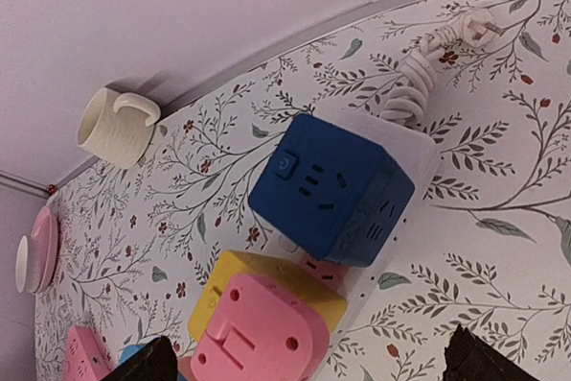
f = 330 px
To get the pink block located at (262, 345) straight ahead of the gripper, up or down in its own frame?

Down

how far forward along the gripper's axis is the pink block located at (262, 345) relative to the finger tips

Roughly 25 mm

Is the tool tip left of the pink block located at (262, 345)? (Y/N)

N

